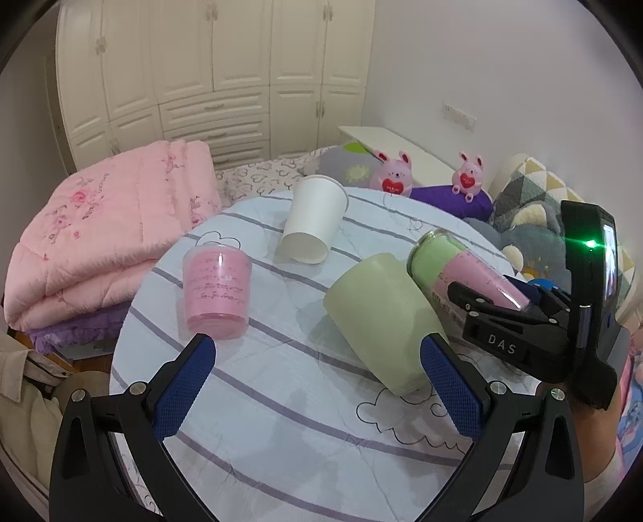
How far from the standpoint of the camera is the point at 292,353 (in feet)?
0.68

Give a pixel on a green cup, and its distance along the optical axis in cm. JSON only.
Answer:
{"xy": [381, 317], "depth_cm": 16.9}

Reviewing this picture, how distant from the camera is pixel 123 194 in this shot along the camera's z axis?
0.67 m

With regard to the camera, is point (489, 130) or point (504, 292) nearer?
point (504, 292)

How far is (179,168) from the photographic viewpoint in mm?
878

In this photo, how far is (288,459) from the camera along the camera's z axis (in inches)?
5.64

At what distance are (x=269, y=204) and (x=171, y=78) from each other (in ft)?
5.19

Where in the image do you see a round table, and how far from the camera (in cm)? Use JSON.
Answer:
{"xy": [281, 402], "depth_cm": 17.6}

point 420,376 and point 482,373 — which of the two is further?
point 482,373

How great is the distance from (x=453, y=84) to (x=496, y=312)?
140.9 cm

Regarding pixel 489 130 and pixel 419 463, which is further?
pixel 489 130

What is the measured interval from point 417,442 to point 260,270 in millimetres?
233

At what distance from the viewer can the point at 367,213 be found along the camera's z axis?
0.36 metres

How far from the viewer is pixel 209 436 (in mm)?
147

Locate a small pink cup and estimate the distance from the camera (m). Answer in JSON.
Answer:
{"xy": [214, 291], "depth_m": 0.186}

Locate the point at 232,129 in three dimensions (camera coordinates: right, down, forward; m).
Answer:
(-0.594, -0.964, 1.513)

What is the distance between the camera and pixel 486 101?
0.79 m

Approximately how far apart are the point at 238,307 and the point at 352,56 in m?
2.01

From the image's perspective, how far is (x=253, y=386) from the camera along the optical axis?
18.3 centimetres

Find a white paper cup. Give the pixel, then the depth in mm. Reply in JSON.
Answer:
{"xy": [313, 221], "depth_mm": 253}

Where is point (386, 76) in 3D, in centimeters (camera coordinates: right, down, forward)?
(50.6, -135.0, 135.5)
